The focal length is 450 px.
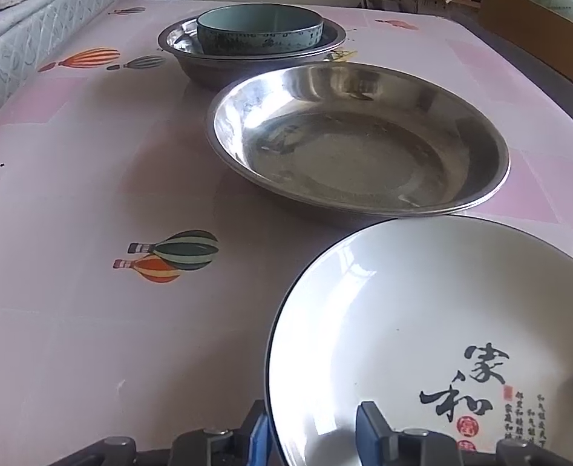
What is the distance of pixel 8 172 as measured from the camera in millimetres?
298

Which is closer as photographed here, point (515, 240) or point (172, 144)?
point (515, 240)

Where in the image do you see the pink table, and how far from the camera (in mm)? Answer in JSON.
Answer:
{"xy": [9, 318], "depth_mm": 204}

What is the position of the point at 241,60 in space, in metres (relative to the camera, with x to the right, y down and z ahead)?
(-0.036, -0.135, 0.334)

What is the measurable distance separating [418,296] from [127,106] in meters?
0.30

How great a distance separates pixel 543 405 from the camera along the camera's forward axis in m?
0.16

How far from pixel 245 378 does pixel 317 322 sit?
0.136 feet

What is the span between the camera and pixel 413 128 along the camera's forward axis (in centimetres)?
33.4

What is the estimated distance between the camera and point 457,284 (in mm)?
202

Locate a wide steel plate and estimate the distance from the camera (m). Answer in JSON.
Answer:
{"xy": [360, 148], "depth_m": 0.317}

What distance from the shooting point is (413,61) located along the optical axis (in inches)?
18.82

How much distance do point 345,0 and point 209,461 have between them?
203.1 centimetres

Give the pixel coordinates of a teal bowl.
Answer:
(260, 27)

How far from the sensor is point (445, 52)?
1.702 ft

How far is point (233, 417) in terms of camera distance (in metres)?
0.17

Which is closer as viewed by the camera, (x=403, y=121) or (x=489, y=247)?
(x=489, y=247)

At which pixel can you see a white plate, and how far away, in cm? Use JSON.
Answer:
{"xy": [432, 305], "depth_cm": 19.7}

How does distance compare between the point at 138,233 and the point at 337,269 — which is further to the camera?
the point at 138,233

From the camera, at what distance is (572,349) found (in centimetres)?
17.7

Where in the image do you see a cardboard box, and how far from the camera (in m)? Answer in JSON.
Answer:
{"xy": [572, 45], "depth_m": 0.729}

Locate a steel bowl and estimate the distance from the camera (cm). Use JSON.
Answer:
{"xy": [251, 60], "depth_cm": 33.4}

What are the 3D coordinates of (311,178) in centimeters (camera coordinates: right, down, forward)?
(1.6, -3.5, 28.8)

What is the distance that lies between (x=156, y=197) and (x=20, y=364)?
13.2cm
